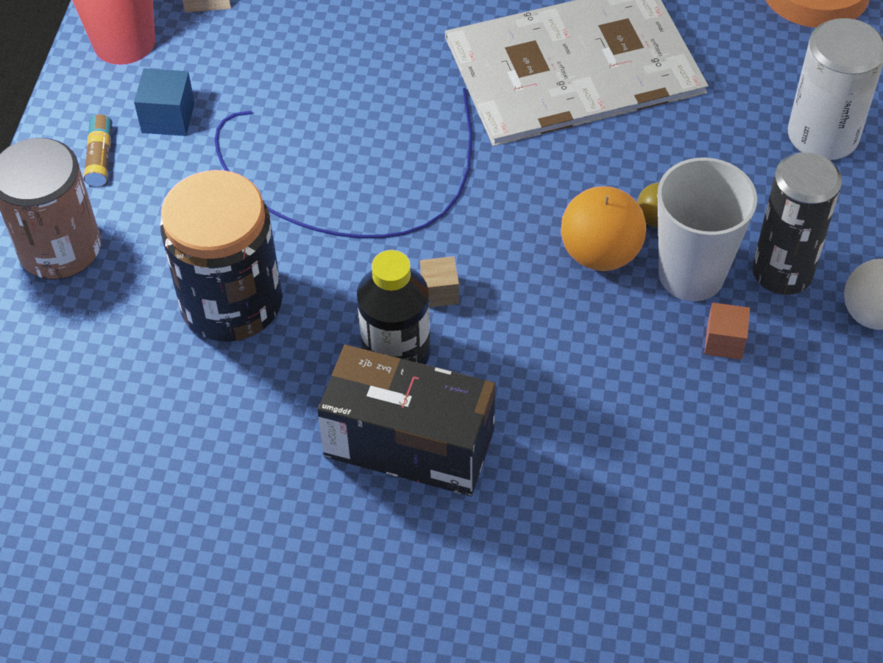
The block at pixel <164, 102> is approximately 0.2 feet in width.
Based on the photo, the length of the box at pixel <407, 419> is estimated at 0.4 feet.
The distance from the camera to the block at pixel <164, 102> is 4.8 feet.
The estimated width of the box at pixel <407, 419> is 0.3 feet.
The camera is separated from the box at pixel <407, 419> by 4.1 feet.
